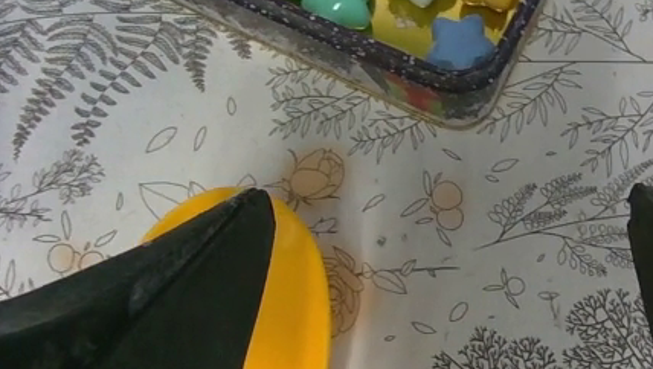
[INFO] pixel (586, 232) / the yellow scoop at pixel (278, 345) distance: 10 cm
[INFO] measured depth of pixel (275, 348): 18 cm
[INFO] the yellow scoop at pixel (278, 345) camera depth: 18 cm
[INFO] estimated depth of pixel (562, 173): 21 cm
